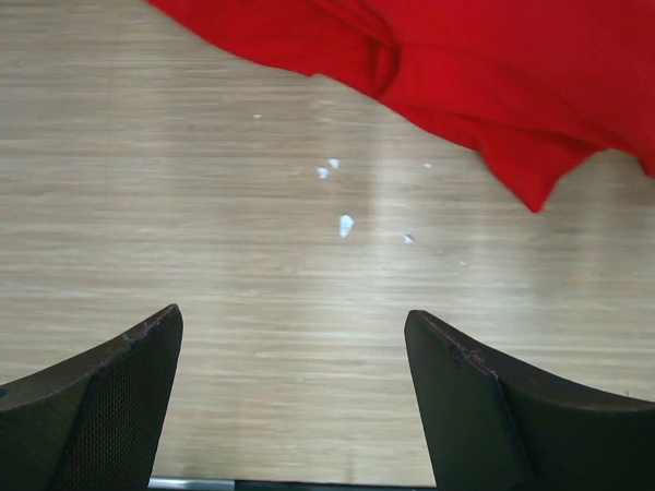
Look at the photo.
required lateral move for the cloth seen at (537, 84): right
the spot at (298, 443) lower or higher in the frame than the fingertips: lower
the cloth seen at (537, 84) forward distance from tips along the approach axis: 17.4 centimetres
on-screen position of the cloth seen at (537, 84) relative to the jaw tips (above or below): above
